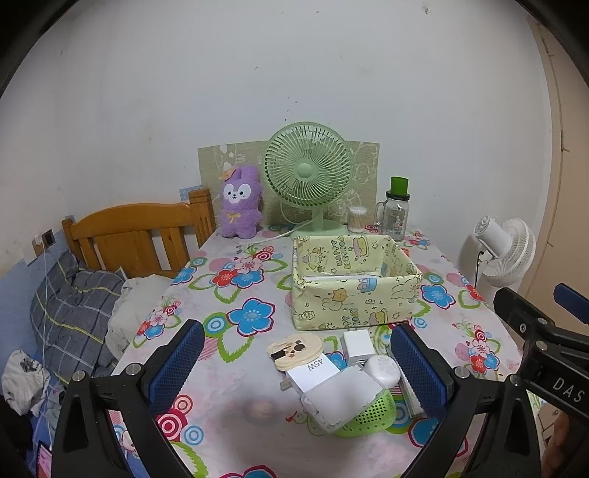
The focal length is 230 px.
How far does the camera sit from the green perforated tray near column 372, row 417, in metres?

0.206

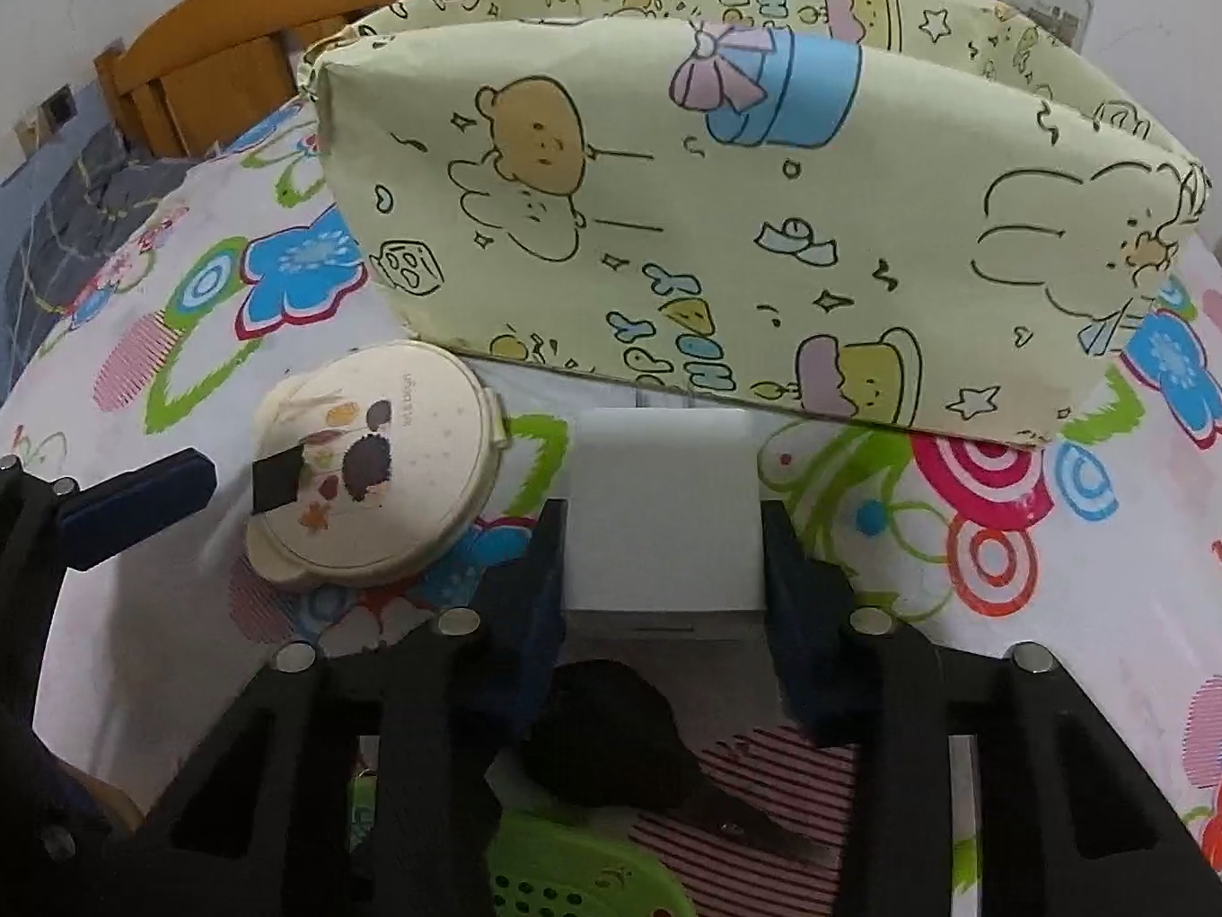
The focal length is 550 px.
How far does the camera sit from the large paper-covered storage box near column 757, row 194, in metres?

0.091

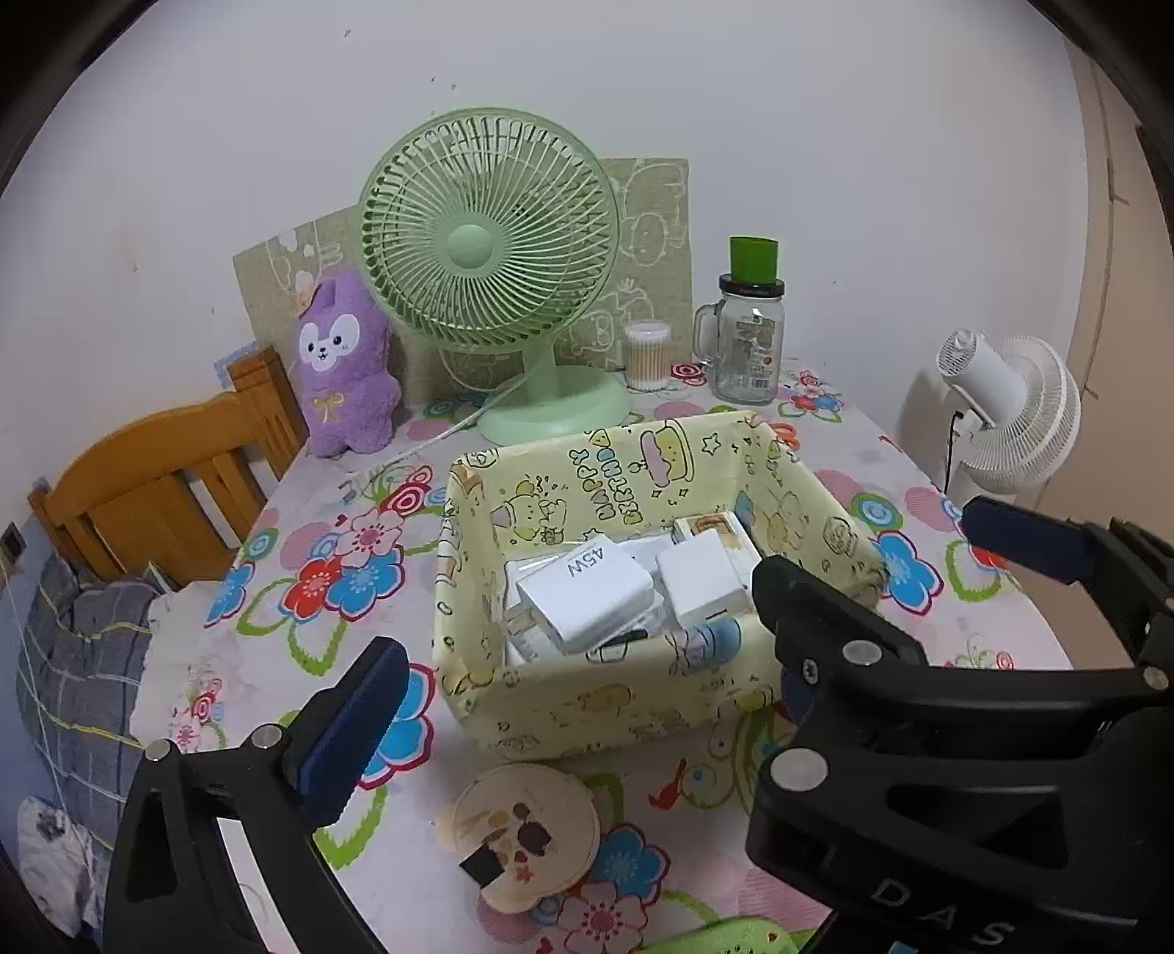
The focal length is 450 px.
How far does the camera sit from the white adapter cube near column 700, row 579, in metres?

0.234

